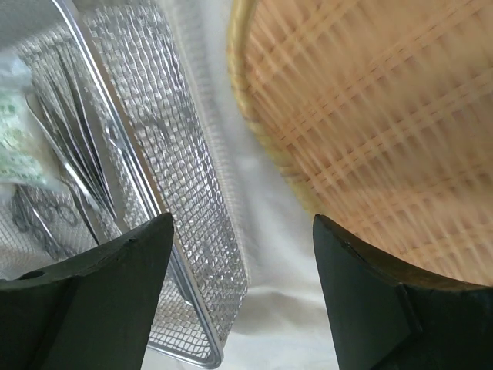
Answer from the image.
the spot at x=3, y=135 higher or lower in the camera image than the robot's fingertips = higher
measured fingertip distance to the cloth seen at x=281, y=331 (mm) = 171
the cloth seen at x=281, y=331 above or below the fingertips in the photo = below
